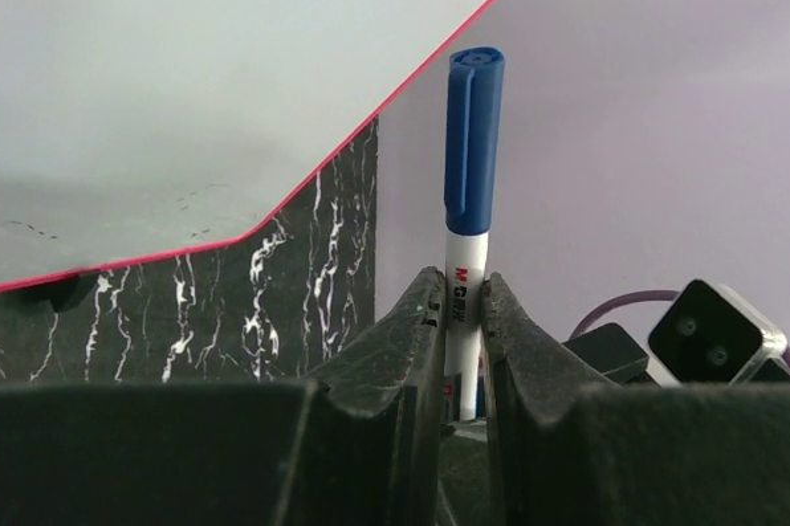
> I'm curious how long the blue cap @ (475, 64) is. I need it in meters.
About 0.042 m, I think.
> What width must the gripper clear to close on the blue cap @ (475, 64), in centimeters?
Best guess: 1.1 cm.
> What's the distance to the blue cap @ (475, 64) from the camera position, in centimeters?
Looks like 11.8 cm.
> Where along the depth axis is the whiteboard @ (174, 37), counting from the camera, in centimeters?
Roughly 21.3 cm from the viewpoint.
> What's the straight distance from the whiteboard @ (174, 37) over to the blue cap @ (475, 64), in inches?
~6.0 in
